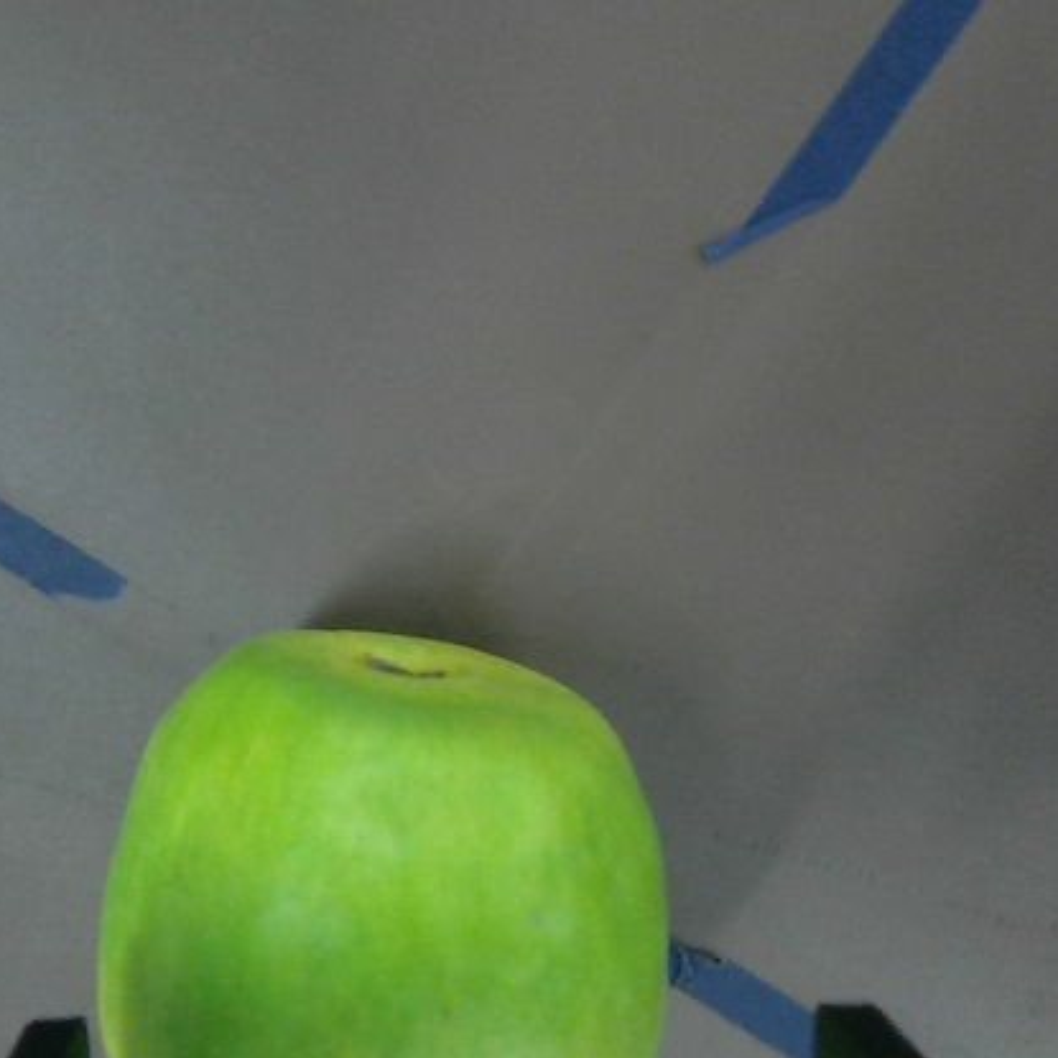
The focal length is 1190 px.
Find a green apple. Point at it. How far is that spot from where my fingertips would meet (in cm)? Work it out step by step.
Where the fingertips would meet: at (444, 1038), depth ≈ 16.0 cm
Green apple: at (383, 987), depth ≈ 13.7 cm
Forward = object depth - fingertip depth = 13.7 - 16.0 = -2.3 cm
Right of the fingertips ≈ -0.9 cm
Down from the fingertips ≈ -1.4 cm
Total distance = √(forward² + right² + down²) = √((-2.3)² + (-0.9)² + (-1.4)²) = 2.8 cm
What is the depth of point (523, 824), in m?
0.14
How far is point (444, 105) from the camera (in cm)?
18.1
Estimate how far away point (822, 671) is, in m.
0.20
